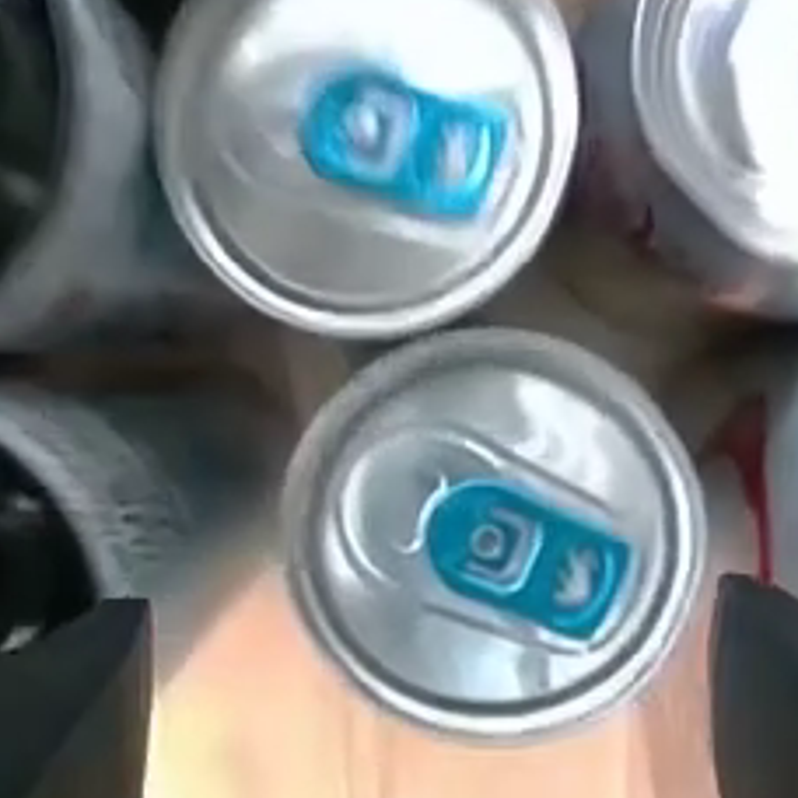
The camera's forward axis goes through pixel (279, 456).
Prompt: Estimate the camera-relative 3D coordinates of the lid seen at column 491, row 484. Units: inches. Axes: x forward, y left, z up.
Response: (5.3, -1.0, -0.1)

